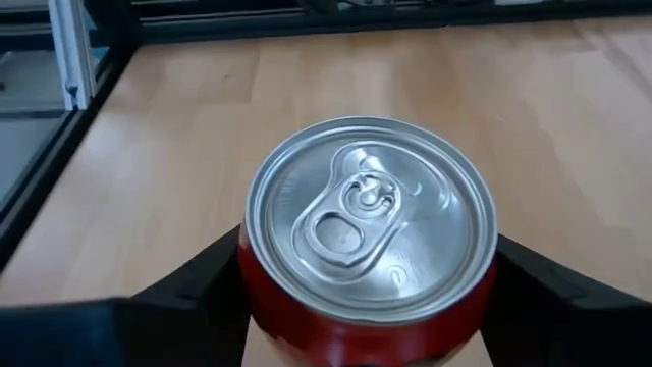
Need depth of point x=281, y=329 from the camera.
0.072 m
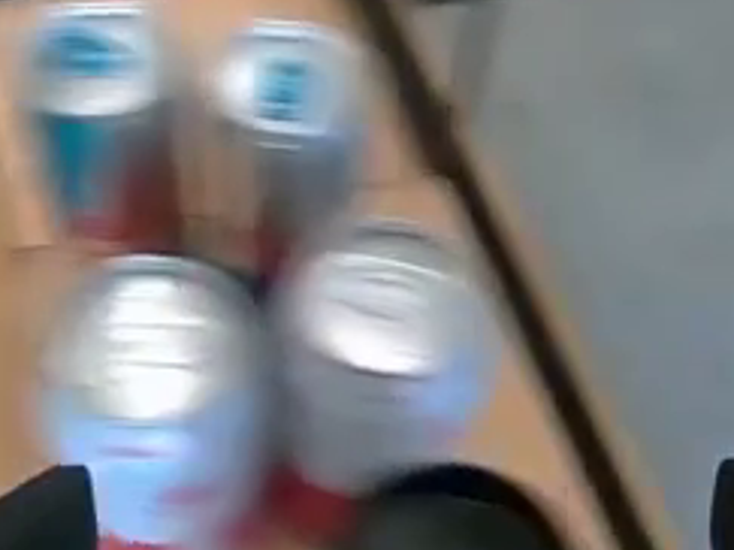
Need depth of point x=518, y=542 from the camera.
0.198 m
